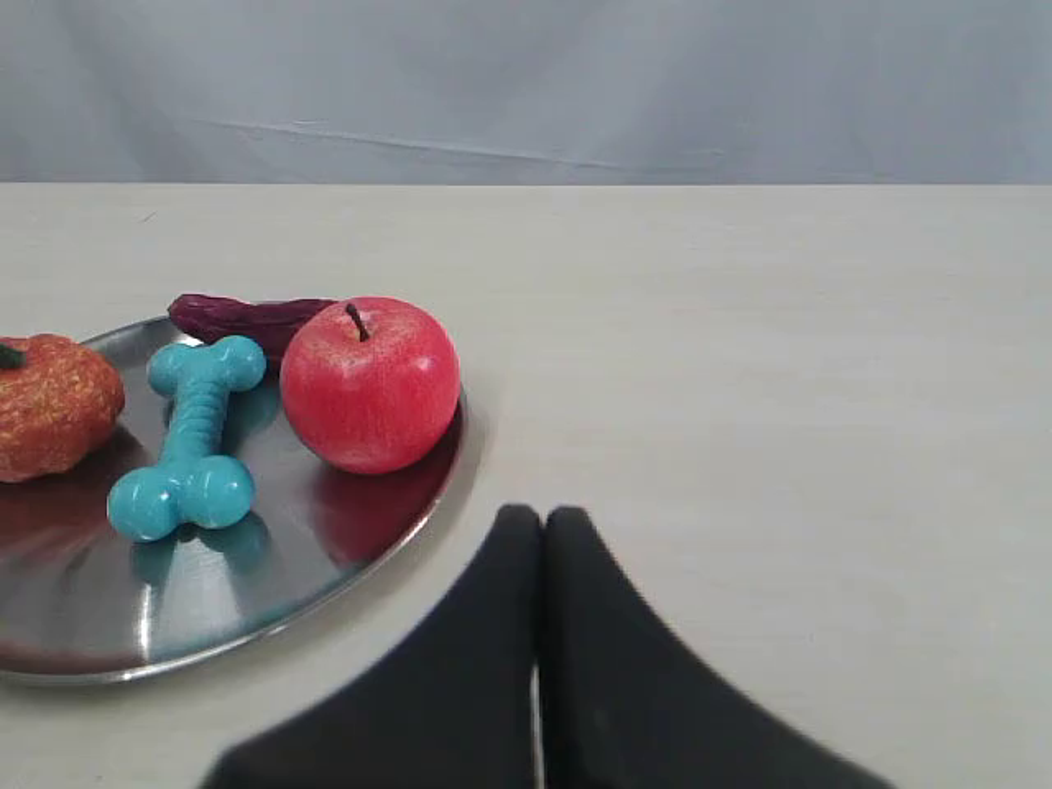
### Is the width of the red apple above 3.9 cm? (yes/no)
yes

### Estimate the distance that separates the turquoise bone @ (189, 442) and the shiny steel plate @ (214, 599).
roughly 8.1 cm

